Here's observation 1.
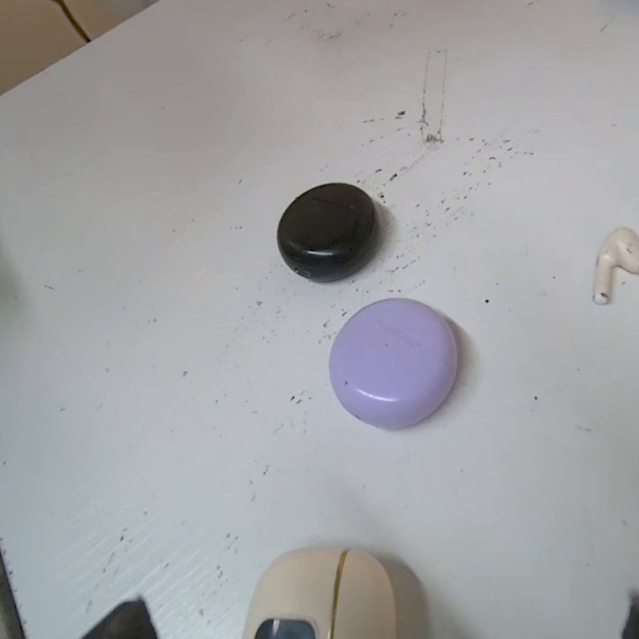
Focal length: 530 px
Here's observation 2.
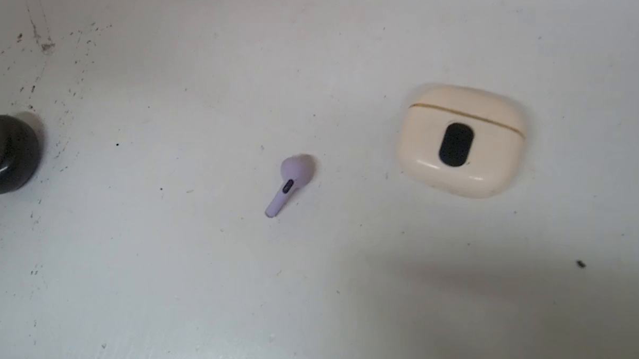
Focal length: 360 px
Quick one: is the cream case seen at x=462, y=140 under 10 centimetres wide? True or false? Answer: True.
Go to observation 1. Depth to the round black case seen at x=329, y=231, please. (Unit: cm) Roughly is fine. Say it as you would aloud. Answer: Twenty-four centimetres.
